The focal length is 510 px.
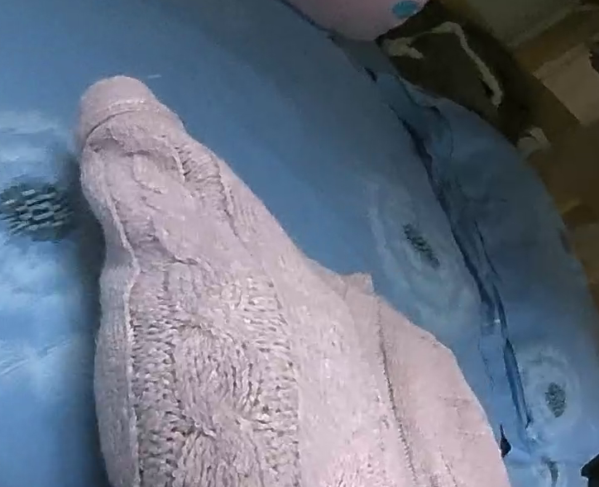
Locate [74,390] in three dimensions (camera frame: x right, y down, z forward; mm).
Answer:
(-79, 50, 162)

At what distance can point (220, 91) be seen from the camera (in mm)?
383

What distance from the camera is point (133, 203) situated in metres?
0.14

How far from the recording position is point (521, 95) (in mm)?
1193

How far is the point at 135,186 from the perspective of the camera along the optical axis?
0.15m

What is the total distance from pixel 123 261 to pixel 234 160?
21.0 cm

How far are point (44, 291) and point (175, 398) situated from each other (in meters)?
0.10

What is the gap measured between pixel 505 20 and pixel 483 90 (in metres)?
0.39

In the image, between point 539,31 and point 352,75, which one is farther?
point 539,31

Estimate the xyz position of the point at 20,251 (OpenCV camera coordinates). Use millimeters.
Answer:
(-107, -1, 178)

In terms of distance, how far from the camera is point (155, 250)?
0.435 ft

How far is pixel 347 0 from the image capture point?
682mm

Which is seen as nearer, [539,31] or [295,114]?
[295,114]

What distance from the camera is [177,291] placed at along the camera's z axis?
0.12 meters

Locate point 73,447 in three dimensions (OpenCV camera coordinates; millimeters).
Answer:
(-76, 67, 149)

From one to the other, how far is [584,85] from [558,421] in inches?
40.49

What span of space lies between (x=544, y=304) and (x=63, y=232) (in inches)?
23.18

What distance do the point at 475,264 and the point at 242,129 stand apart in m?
0.36

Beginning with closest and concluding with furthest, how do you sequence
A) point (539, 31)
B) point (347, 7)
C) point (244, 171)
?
point (244, 171), point (347, 7), point (539, 31)

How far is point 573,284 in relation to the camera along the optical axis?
73.4cm

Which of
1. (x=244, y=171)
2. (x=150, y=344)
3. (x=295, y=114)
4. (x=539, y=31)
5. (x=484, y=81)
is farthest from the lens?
(x=539, y=31)

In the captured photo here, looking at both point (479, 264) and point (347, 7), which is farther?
point (347, 7)

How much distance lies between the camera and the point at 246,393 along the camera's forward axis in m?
0.11
